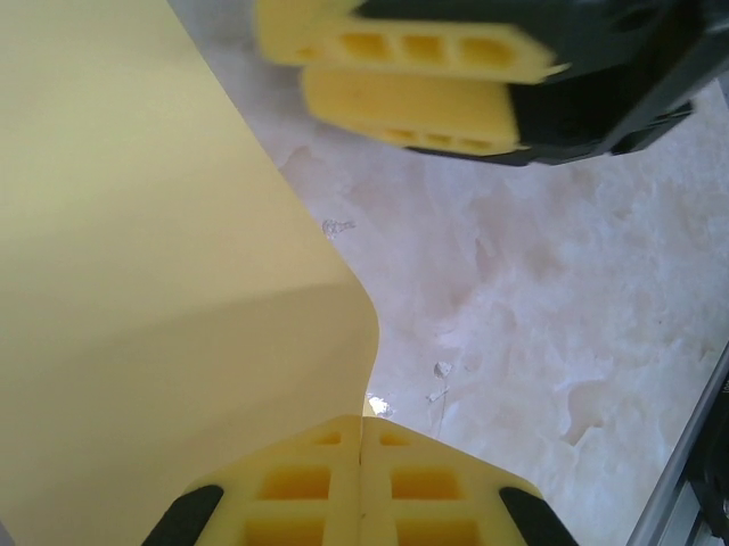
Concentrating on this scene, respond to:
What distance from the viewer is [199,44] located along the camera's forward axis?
14.3 cm

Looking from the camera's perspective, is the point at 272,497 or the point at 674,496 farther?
the point at 674,496

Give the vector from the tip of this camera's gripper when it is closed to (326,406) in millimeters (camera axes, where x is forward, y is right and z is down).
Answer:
(55, -11, 9)

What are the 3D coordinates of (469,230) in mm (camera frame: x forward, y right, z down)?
(199, 50, -21)

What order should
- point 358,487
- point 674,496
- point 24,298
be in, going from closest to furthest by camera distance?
point 358,487 < point 24,298 < point 674,496

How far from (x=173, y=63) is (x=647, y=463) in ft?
1.00

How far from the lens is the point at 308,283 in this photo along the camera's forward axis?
152 mm

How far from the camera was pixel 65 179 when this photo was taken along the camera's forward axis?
118mm

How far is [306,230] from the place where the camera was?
15.5 cm

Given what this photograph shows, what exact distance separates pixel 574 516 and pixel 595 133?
0.623ft

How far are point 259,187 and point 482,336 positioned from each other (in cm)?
11.3

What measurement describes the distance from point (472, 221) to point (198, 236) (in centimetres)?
12.0

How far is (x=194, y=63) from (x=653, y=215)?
295 millimetres

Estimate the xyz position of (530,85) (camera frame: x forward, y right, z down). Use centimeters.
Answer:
(10.6, 4.1, -4.6)

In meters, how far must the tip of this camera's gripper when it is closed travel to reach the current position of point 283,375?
0.06

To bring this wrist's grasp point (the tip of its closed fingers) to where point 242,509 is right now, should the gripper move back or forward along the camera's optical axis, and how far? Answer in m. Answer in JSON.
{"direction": "back", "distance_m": 0.036}

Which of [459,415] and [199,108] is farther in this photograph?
[459,415]

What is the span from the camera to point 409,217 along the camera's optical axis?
0.595 feet

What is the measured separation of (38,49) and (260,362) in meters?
0.11

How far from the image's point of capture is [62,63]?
0.12 m

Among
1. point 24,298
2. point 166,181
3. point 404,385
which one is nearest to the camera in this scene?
point 24,298

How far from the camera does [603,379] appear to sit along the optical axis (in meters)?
0.24

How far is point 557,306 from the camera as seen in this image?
22.6cm

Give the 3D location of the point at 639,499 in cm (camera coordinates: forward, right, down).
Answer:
(24.3, 15.5, 12.3)

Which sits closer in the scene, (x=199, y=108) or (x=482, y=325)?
(x=199, y=108)

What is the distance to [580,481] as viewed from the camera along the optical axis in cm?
21.7

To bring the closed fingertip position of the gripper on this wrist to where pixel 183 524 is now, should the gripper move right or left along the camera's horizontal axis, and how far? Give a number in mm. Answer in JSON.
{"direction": "left", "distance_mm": 22}
